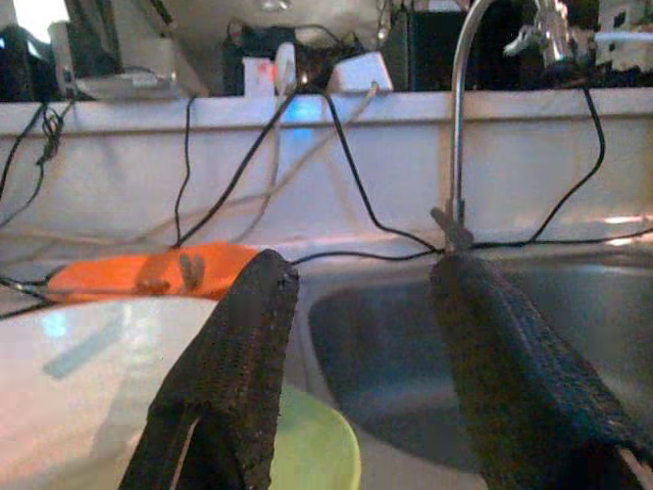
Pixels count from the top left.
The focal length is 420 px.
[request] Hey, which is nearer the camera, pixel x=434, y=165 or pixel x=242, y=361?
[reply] Pixel x=242, y=361, it seems.
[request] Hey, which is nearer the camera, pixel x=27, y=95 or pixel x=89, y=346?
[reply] Pixel x=89, y=346, it seems.
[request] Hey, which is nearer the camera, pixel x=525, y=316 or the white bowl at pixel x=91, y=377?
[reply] Pixel x=525, y=316, it seems.
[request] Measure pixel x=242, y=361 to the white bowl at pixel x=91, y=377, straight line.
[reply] I get 201 millimetres.
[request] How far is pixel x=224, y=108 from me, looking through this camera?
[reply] 525 millimetres, roughly.
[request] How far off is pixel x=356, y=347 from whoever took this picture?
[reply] I'd say 505 millimetres.
